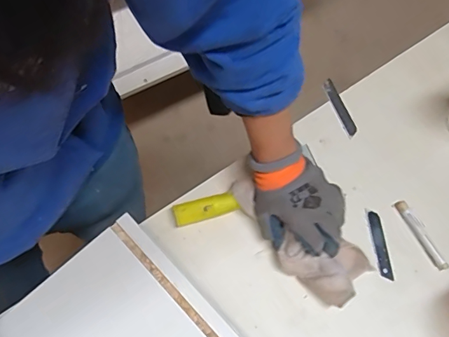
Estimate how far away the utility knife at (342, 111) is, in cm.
65.6
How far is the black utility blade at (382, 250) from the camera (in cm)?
57.7
